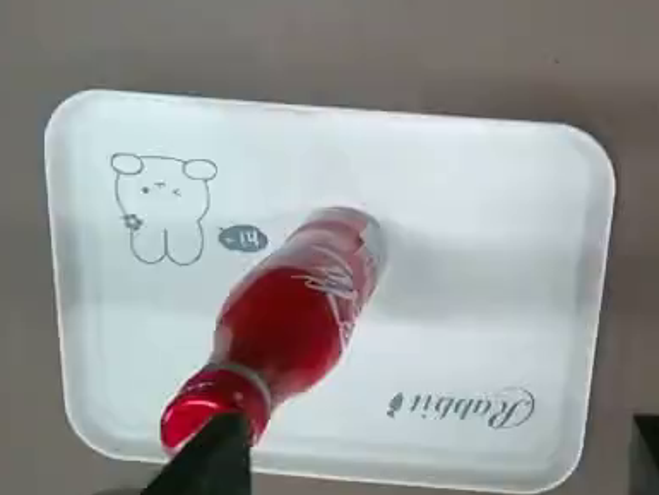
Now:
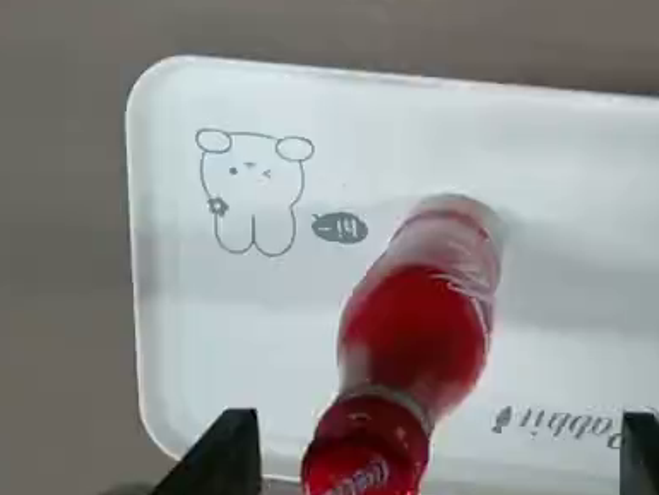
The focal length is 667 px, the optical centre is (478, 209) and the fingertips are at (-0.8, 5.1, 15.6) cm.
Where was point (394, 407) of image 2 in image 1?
[238, 378]
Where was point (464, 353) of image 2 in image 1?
[316, 338]
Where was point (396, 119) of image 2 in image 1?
[288, 142]
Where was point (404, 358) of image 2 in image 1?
[259, 341]
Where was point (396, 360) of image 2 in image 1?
[251, 343]
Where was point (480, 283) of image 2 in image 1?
[340, 281]
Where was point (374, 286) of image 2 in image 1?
[246, 285]
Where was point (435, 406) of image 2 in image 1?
[282, 381]
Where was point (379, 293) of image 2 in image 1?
[248, 291]
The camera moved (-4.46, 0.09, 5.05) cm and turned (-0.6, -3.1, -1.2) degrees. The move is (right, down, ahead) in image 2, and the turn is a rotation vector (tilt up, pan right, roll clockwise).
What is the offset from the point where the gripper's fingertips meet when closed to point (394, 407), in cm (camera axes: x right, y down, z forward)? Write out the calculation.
Same point in image 1: (238, 378)
Lens distortion: small
Corrected for the turn = (238, 378) rotated by (0.6, 3.1, 1.2) degrees = (275, 363)
Disparity in x = 275 - 394 = -119 px
Pixels from centre = 275 - 478 = -203 px
Depth = (focal length * move right - pixels from centre * move ahead) / disparity = (667 * (-4.46) - (-203) * 5.05) / (-119) = (-2974.82 - (-1025.15)) / (-119) = -1949.67 / (-119) = 16.4 cm
Right of the camera = (x - centre x) * depth / focal length = (394 - 478) * 16.4 / 667 = -2.1 cm
Down from the camera = (y - centre y) * depth / focal length = (407 - 209) * 16.4 / 667 = 4.9 cm
From the fingertips = (right, down, depth) - fingertips = (-2.1, 4.9, 16.4) - (-0.8, 5.1, 15.6) = (-1.3, -0.2, 0.8) cm
If I closed now, would that point be between the fingertips? maybe
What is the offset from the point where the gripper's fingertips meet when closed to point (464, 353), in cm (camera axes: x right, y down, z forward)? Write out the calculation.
Same point in image 1: (316, 338)
Lens distortion: small
Corrected for the turn = (316, 338) rotated by (0.6, 3.1, 1.2) degrees = (351, 326)
Disparity in x = 351 - 464 = -113 px
Pixels from centre = 351 - 478 = -127 px
Depth = (focal length * move right - pixels from centre * move ahead) / disparity = (667 * (-4.46) - (-127) * 5.05) / (-113) = (-2974.82 - (-641.35)) / (-113) = -2333.47 / (-113) = 20.7 cm
Right of the camera = (x - centre x) * depth / focal length = (464 - 478) * 20.7 / 667 = -0.4 cm
Down from the camera = (y - centre y) * depth / focal length = (353 - 209) * 20.7 / 667 = 4.5 cm
From the fingertips = (right, down, depth) - fingertips = (-0.4, 4.5, 20.7) - (-0.8, 5.1, 15.6) = (0.4, -0.6, 5.1) cm
If I closed now, would that point be between the fingertips? no
